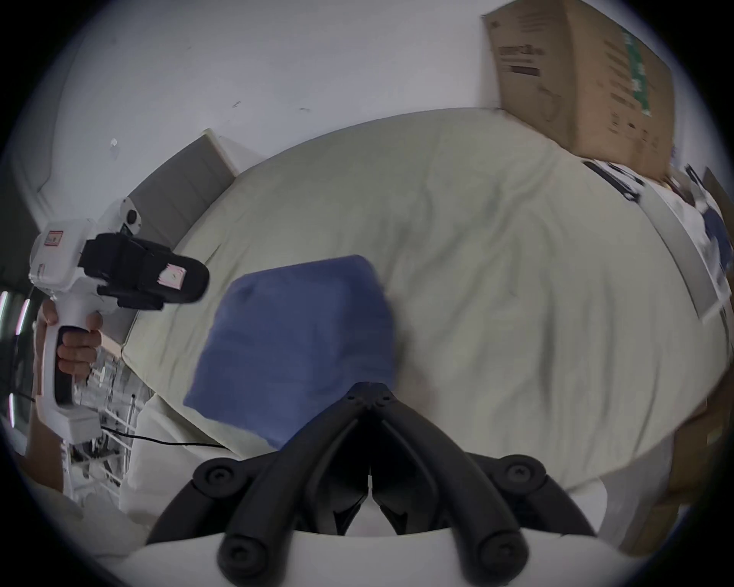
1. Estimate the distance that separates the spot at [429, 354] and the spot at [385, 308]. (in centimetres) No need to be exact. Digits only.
6
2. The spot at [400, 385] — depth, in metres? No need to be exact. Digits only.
0.17
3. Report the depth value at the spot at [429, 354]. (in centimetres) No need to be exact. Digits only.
18
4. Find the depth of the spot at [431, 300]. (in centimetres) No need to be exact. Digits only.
21
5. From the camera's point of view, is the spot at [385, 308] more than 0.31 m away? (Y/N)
N
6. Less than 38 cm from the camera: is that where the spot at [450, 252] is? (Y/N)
Y
